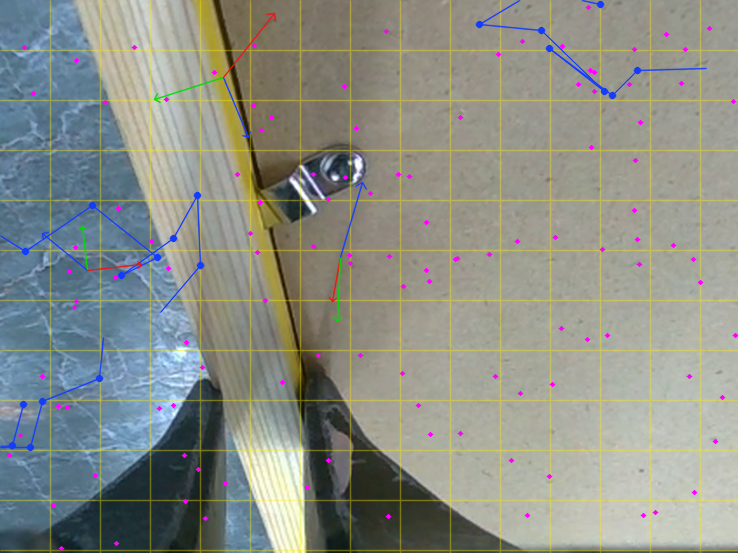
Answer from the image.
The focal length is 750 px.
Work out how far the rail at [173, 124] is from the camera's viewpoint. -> 110 mm from the camera.
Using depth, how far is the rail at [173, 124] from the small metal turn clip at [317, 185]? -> My estimate is 27 mm.
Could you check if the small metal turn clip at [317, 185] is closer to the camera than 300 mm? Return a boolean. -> true
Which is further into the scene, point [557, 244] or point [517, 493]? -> Point [517, 493] is deeper.
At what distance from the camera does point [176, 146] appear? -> Approximately 112 mm.
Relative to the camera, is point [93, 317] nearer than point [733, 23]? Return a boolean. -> false
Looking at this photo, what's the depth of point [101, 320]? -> Depth: 148 mm.
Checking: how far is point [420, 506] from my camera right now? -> 85 mm from the camera.
